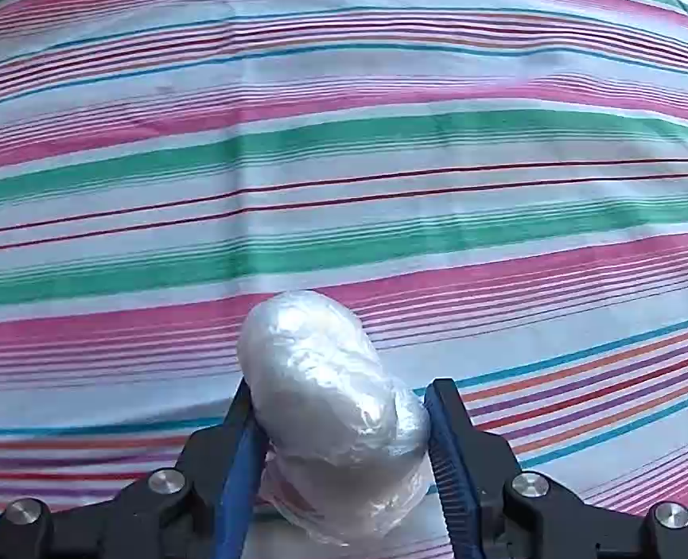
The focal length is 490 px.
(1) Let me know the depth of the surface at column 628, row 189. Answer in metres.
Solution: 0.188 metres
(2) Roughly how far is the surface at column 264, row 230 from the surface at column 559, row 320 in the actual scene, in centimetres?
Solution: 10.9 centimetres
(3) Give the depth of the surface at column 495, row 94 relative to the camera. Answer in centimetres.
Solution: 19.9 centimetres
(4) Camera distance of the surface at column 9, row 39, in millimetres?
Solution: 187 millimetres
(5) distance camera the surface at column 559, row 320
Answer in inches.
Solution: 6.4 inches
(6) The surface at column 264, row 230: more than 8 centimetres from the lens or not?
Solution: yep
